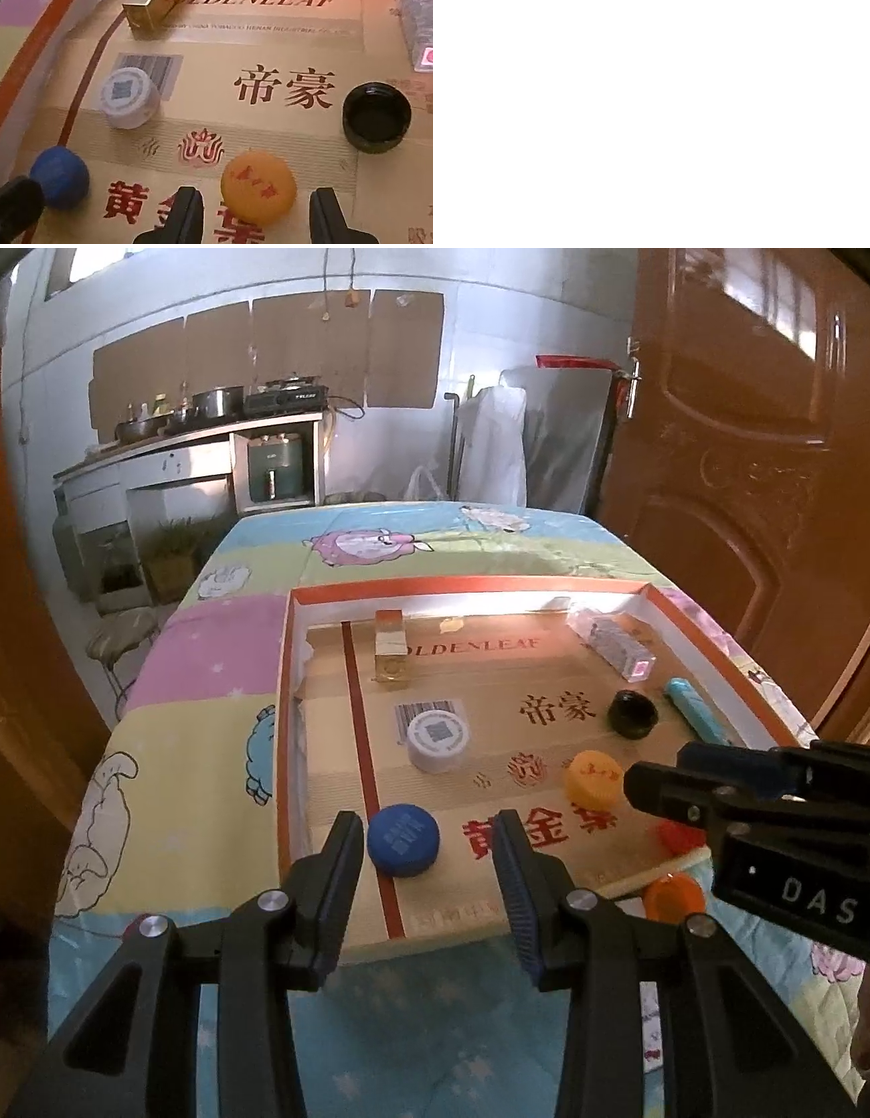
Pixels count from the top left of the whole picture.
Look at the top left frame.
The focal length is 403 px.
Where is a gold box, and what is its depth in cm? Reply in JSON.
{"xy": [156, 0], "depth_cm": 22.7}
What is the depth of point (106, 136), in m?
0.193
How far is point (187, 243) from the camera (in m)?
0.095
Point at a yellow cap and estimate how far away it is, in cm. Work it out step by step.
Position in the image: (258, 184)
Edges: (237, 156), (279, 219)
Span in the image = √((279 − 237)² + (219 − 156)²) = 76 px
Actual span ≈ 3.1 cm
Distance from the camera = focal length × actual span / span in the image = 403 × 3.1 / 76 = 16.4 cm
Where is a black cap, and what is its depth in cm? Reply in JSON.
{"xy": [378, 118], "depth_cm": 16.8}
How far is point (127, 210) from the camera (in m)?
0.170
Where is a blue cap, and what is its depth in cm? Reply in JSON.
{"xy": [60, 168], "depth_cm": 17.0}
